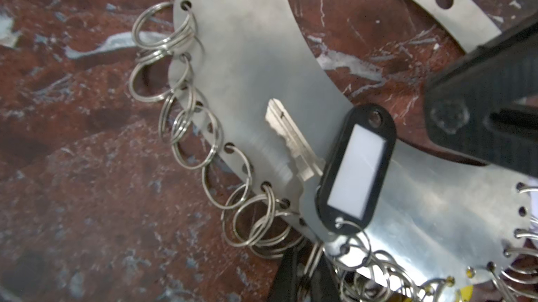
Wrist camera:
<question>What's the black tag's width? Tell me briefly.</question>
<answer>Approximately 23 mm.</answer>
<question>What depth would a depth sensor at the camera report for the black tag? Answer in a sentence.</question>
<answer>Its depth is about 89 mm.</answer>
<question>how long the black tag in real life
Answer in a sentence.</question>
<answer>I'd guess 48 mm.</answer>
